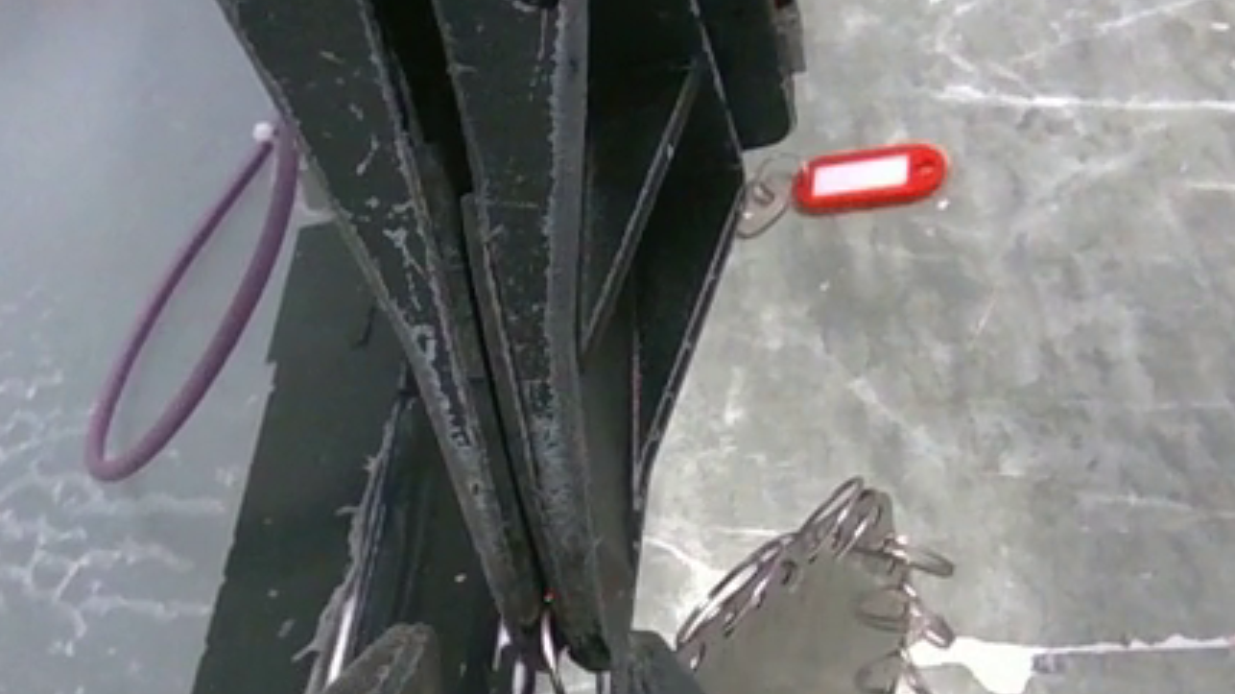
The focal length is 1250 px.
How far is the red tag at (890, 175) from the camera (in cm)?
39.3
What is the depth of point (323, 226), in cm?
49.3
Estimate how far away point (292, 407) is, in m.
0.449
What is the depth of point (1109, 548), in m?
0.317
